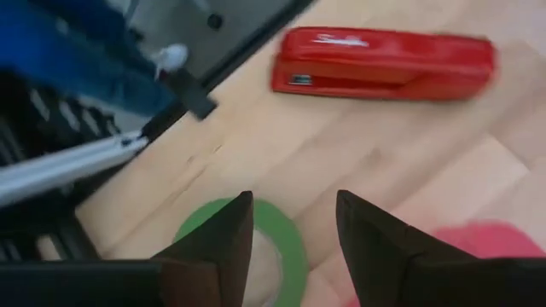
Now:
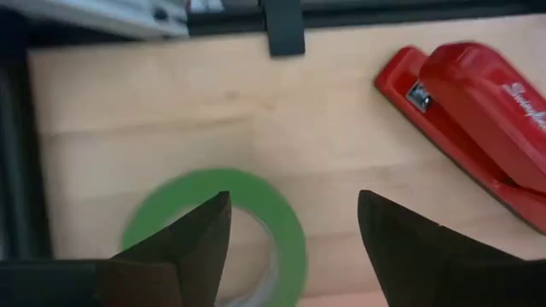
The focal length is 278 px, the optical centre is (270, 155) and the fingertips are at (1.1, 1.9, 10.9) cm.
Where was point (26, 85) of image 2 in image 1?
[81, 230]
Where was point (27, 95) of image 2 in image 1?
[85, 239]
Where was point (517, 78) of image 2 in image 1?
[321, 31]
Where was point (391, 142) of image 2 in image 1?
[309, 116]
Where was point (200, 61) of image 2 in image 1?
[162, 152]
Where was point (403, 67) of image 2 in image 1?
[281, 69]
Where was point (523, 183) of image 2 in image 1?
[400, 80]
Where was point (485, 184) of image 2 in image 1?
[389, 97]
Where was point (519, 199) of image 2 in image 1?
[415, 91]
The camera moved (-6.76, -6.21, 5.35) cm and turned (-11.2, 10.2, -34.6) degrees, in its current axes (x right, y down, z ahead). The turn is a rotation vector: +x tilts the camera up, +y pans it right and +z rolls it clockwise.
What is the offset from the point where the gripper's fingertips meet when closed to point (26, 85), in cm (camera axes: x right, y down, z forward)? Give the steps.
Match in image 1: (81, 230)
Lens distortion: small
Without the rotation = (81, 230) rotated by (11.2, -10.2, 34.6) degrees = (4, 29)
Disparity in y = 29 - 85 = -56 px
Pixels from centre = 29 - 155 = -126 px
Depth = (focal length × move down - pixels from centre × move ahead) / disparity = (278 × (-6.21) - (-126) × 5.35) / (-56) = (-1726.38 - (-674.1)) / (-56) = -1052.28 / (-56) = 18.8 cm
Right of the camera ≈ -16.7 cm
Down from the camera ≈ -4.8 cm
Offset = (right, down, depth) - fingertips = (-16.7, -4.8, 18.8) - (1.1, 1.9, 10.9) = (-17.8, -6.7, 7.9) cm
Would closing now pinch that exact spot? no
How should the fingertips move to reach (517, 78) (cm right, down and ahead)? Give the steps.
Match in image 1: (321, 31)
Lens distortion: small
Without the rotation = (321, 31) rotated by (11.2, -10.2, 34.6) degrees = (357, 11)
Disparity in x = 357 - 517 = -160 px
Pixels from centre = 357 - 270 = 87 px
Depth = (focal length × move right - pixels from centre × move ahead) / disparity = (278 × (-6.76) - 87 × 5.35) / (-160) = (-1879.28 - 465.45) / (-160) = -2344.73 / (-160) = 14.7 cm
Right of the camera = (x - centre x) × depth / focal length = (517 - 270) × 14.7 / 278 = 13.1 cm
Down from the camera = (y - centre y) × depth / focal length = (78 - 155) × 14.7 / 278 = -4.1 cm
Offset = (right, down, depth) - fingertips = (13.1, -4.1, 14.7) - (1.1, 1.9, 10.9) = (12.0, -6.0, 3.8) cm
Would closing now pinch that exact spot? no
